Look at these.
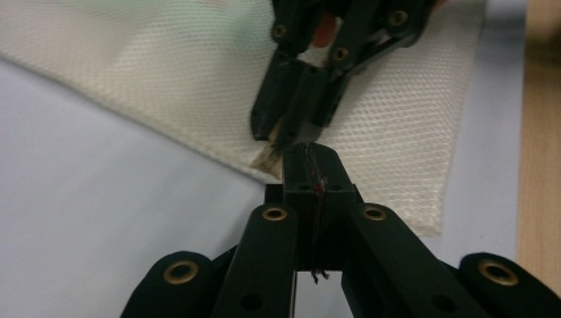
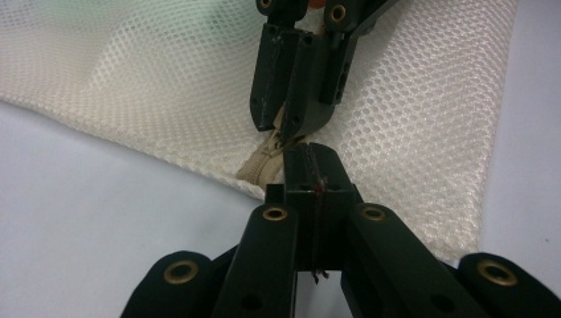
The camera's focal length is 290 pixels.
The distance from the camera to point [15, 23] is 220 millimetres.
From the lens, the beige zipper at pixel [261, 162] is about 107 millimetres away.
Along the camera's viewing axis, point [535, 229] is 99 millimetres out.
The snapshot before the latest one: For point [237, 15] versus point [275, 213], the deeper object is point [237, 15].
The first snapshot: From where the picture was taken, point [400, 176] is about 147 millimetres away.
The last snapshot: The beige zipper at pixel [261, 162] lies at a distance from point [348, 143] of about 35 millimetres.
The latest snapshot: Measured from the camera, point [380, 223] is 68 millimetres away.
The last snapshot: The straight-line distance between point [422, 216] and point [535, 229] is 45 millimetres.
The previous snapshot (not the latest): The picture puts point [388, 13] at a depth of 108 millimetres.
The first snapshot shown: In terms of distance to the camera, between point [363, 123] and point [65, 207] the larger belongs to point [363, 123].
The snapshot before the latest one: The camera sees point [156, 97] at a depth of 175 millimetres.
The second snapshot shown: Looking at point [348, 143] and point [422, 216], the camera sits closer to point [422, 216].
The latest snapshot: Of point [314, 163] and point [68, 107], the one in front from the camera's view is point [314, 163].
